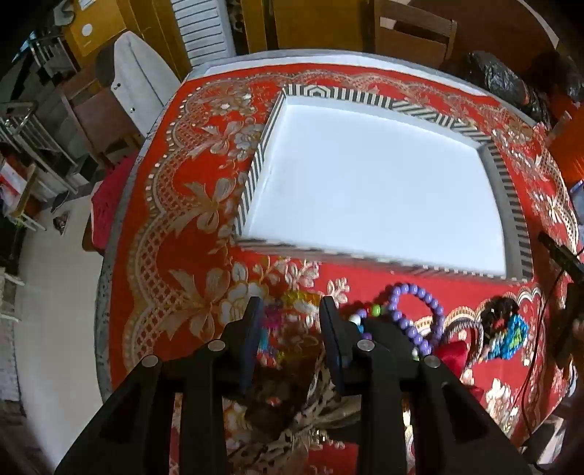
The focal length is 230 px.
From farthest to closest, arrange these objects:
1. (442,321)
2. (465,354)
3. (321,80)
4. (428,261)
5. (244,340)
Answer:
(321,80)
(428,261)
(442,321)
(465,354)
(244,340)

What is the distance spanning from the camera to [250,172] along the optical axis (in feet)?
0.62

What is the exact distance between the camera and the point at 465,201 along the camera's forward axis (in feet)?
0.70

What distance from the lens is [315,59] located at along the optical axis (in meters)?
0.35

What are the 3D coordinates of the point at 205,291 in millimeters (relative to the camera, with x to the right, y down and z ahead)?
(-80, 42, 192)

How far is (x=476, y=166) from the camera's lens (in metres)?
0.23

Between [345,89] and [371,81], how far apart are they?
145 mm

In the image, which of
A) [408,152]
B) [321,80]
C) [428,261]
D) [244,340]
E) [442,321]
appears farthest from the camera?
[321,80]

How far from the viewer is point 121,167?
2.317ft

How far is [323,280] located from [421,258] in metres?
0.10

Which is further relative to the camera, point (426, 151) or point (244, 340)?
point (426, 151)

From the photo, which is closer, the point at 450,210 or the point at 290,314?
the point at 290,314

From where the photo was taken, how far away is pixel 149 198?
23.3 cm

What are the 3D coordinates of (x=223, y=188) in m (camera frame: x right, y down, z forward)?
(-0.075, -0.061, 0.231)

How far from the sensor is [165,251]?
0.21 m

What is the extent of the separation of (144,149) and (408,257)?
1.253 ft

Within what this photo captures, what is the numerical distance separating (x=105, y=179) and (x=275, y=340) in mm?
1014

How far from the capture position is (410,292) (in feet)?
0.59

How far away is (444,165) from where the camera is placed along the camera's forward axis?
233mm

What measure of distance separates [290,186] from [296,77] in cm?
24.8

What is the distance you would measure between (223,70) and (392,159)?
38.5 centimetres

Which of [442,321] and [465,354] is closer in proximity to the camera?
[465,354]

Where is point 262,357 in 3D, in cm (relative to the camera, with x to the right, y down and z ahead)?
(-2.5, 9.4, 17.1)
